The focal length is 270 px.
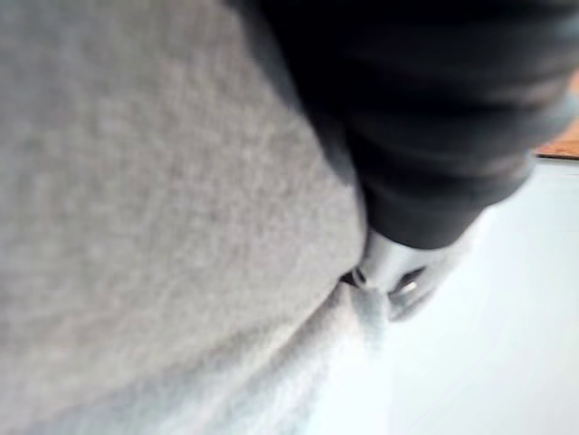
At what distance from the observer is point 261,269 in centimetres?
5.4

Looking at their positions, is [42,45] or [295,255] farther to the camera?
[295,255]

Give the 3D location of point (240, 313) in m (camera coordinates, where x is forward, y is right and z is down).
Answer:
(0.055, -0.011, 0.018)

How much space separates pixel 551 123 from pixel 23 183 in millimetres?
73

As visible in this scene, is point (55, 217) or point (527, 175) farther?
point (527, 175)

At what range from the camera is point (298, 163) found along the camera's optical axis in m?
0.051

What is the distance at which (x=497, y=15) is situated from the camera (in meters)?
0.031

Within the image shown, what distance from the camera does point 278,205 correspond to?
5.1 centimetres

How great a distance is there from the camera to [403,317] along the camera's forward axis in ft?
0.317

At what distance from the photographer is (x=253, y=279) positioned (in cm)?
5.4

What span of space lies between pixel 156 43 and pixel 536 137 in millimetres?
57

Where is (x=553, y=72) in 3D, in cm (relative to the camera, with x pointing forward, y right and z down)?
(3.5, 3.4, -2.0)

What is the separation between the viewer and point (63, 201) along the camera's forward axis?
0.113ft

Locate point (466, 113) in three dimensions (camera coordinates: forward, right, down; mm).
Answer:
(41, 26, -17)

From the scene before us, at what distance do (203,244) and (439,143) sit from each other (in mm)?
42

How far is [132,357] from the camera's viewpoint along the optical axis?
0.044 metres

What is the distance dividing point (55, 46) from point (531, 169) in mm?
79

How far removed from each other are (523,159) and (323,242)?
0.127ft

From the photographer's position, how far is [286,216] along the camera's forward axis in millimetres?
53

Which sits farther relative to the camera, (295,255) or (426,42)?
(295,255)

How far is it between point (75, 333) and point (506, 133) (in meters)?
0.068
